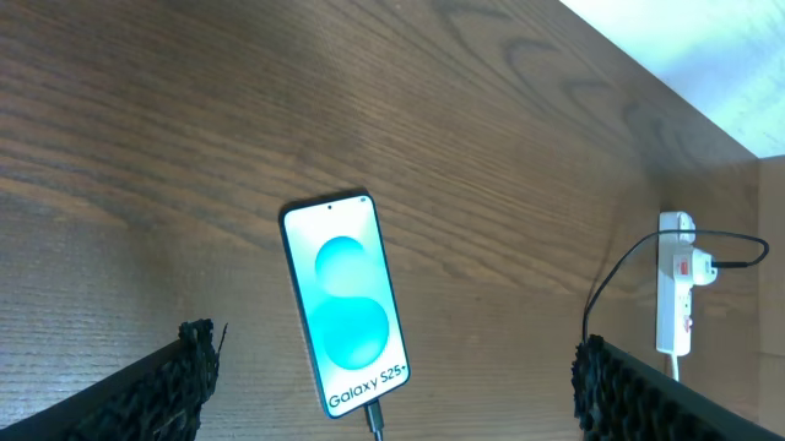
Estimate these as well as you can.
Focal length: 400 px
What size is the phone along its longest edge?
close to 15.8 centimeters
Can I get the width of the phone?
The phone: about 7.4 centimeters.
